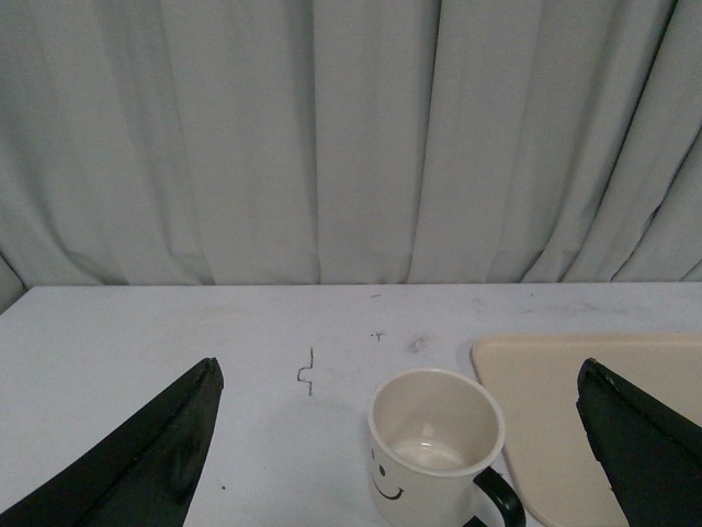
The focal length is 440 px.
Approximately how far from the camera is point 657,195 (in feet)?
1.694

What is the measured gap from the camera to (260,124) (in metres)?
0.448

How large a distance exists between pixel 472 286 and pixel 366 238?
0.170 m

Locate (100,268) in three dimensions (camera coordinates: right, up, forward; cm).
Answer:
(-32.6, 0.2, 56.7)

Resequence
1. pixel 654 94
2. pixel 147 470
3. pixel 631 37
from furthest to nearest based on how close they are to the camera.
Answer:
pixel 654 94
pixel 631 37
pixel 147 470

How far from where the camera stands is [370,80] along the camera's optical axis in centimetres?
42.3

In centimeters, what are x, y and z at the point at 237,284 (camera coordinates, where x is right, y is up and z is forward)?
(-15.1, -2.0, 58.6)

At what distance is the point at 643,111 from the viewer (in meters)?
0.456

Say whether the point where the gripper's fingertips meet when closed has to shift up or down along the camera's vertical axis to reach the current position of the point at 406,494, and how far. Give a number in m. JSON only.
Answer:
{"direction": "down", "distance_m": 0.126}

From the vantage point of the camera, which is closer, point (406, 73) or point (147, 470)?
point (147, 470)

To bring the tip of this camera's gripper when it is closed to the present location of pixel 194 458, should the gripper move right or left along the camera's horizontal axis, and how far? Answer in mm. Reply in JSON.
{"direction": "left", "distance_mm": 40}

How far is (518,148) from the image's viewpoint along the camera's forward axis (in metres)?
0.481

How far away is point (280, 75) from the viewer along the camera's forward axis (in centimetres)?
42.5

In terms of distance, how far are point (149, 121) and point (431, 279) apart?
38.4cm

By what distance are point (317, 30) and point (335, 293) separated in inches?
12.18

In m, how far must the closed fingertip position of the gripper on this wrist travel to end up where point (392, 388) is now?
0.239

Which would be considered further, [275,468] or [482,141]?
[482,141]

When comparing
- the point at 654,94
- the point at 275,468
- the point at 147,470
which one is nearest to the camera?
the point at 147,470

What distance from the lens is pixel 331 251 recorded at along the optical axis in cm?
54.7

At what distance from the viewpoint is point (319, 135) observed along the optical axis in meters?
0.451

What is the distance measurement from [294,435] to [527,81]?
405mm

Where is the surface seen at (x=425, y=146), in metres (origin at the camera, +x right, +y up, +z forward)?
(0.080, 0.132, 0.469)

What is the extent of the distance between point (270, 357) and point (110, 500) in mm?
420

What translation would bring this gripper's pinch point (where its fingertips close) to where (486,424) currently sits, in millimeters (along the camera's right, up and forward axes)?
(90, -91, 216)

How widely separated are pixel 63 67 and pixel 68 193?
0.144m

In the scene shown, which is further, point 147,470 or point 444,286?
point 444,286

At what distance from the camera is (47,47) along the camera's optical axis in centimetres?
40.0
